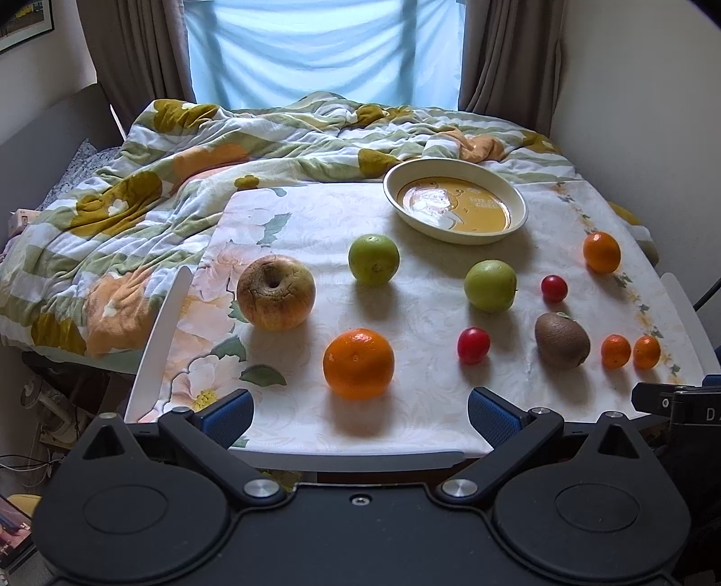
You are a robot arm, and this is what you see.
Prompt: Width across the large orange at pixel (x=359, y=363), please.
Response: 0.05 m

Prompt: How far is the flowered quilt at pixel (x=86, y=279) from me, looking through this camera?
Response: 0.61 m

